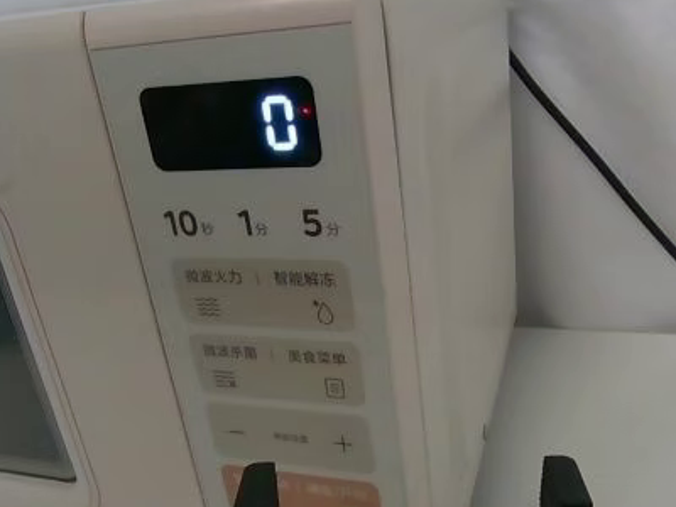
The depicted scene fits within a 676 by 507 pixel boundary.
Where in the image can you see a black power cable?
(632, 205)

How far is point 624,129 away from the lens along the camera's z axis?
423mm

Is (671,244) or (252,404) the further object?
(671,244)

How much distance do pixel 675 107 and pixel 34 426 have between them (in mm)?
393

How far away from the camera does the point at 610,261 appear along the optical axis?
46.5cm

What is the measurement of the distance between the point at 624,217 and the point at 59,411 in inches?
14.49

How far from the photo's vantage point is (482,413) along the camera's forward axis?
35.3cm

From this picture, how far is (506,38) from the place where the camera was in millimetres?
415

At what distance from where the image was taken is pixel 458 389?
0.936 feet

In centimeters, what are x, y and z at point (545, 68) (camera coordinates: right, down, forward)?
(13.5, -12.1, 42.7)

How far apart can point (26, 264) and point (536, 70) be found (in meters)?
0.331

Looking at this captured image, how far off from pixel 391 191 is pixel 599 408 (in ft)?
0.920

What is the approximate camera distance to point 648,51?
0.397 metres

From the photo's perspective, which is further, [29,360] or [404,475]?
[29,360]

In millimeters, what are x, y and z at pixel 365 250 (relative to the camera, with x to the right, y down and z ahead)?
(8, -1, 186)

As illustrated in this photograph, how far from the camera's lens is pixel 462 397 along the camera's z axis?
290 millimetres

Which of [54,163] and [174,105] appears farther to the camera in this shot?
[54,163]

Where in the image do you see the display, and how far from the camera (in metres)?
(230, 125), 0.185 metres

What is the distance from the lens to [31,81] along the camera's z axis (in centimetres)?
20.3
